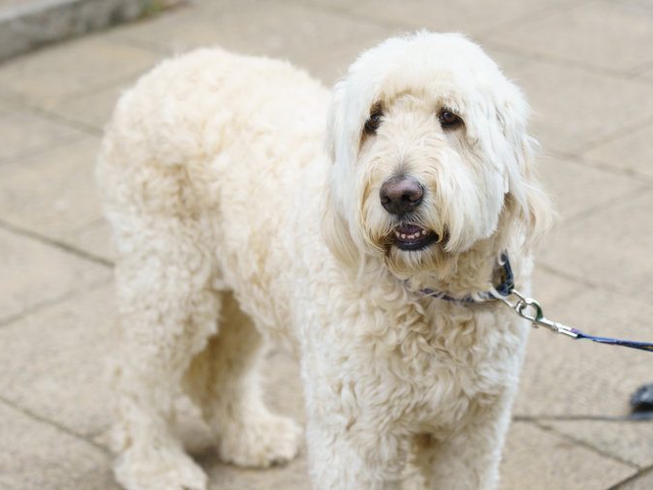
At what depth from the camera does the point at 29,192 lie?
6.95 meters

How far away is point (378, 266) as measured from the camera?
3.41 meters

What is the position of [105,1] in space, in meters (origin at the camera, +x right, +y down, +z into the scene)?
(-1.75, -1.93, 9.39)

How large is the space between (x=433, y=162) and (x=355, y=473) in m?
1.03

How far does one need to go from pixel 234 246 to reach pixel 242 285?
15cm

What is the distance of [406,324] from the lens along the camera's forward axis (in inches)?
135

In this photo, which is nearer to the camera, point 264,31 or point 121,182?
point 121,182

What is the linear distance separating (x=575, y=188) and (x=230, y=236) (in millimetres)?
3164

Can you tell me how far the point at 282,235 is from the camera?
3.84 meters

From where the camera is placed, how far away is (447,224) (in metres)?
3.07

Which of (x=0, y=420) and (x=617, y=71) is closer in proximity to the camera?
(x=0, y=420)

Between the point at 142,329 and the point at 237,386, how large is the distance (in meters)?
0.53

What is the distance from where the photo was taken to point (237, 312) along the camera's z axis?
4615 millimetres

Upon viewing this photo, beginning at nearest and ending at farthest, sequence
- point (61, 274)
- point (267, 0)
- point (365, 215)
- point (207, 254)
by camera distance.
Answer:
point (365, 215)
point (207, 254)
point (61, 274)
point (267, 0)

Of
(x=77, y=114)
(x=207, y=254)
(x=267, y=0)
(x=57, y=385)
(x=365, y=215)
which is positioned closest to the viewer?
(x=365, y=215)

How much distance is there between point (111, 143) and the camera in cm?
443

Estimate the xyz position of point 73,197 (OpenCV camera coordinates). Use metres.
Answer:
(-1.46, -0.28, 6.88)

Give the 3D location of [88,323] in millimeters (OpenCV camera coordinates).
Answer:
(-1129, 374, 5628)

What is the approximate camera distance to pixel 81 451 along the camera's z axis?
15.6 feet

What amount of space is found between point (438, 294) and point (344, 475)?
2.05 feet

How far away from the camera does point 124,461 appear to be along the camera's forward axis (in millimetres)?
4545

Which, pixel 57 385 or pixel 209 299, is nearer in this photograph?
pixel 209 299

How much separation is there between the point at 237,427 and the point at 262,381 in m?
0.47
